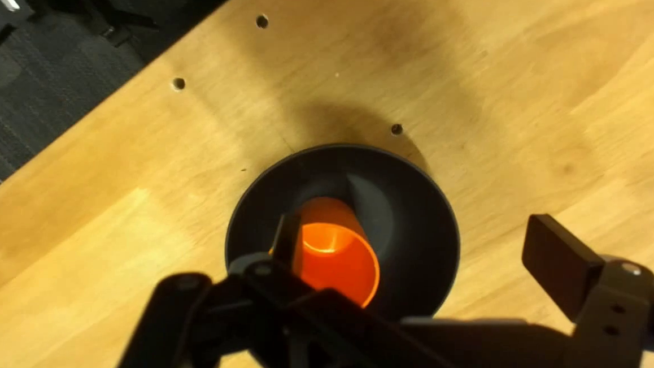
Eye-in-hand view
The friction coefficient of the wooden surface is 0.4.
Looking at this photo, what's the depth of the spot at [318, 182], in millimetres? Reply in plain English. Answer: The spot at [318, 182] appears at a camera distance of 354 mm.
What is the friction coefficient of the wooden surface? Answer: 0.4
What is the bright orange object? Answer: A cup
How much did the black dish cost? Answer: The photo doesn't show what the black dish cost, so I can't tell.
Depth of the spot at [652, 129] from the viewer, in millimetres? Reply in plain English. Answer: The distance from the camera to the spot at [652, 129] comes out to 340 mm.
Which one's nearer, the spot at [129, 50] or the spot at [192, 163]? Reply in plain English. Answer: In the comparison between the spot at [129, 50] and the spot at [192, 163], the closer to the camera is the spot at [192, 163].
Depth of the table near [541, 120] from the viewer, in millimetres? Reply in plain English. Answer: Looking through the camera, the table near [541, 120] is about 339 mm away.
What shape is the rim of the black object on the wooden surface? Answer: Round
